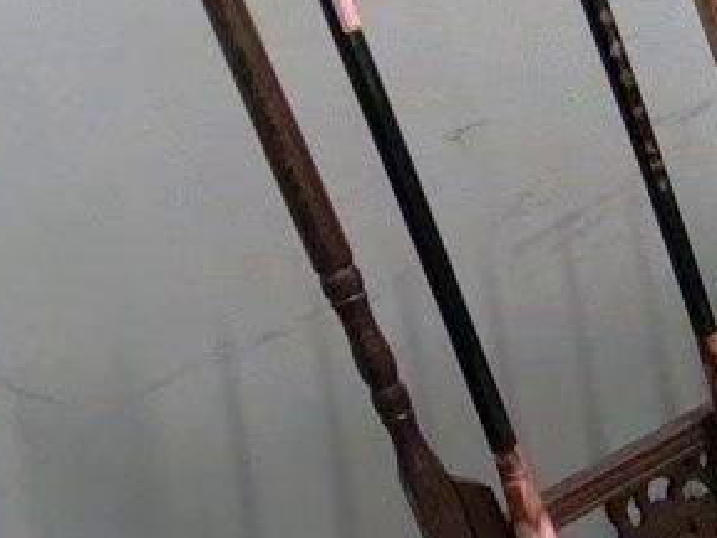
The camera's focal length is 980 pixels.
Which would the camera see as farther away: the spot at pixel (x=643, y=333) or the spot at pixel (x=715, y=516)? -> the spot at pixel (x=643, y=333)
Let me check the distance from the spot at pixel (x=643, y=333) to the spot at pixel (x=125, y=440). Roughly is fine. -> 9 in
For this image, determine the depth of the spot at pixel (x=115, y=184). Roughly is fine. -> 14 in
which one is more distant the spot at pixel (x=596, y=306) or the spot at pixel (x=125, y=440) -> the spot at pixel (x=596, y=306)
please estimate depth for the spot at pixel (x=333, y=395)
Roughly is fine. -> 15 in
Measure the straight-line distance from the spot at pixel (x=115, y=184) to the spot at pixel (x=596, y=306). Roughly is fine. -> 8 in
For this image, determine the depth of the spot at pixel (x=266, y=397). Roughly is fine. -> 15 in
how far away is the spot at pixel (x=333, y=395) from the spot at pixel (x=266, y=397)
Roughly is fine. -> 1 in
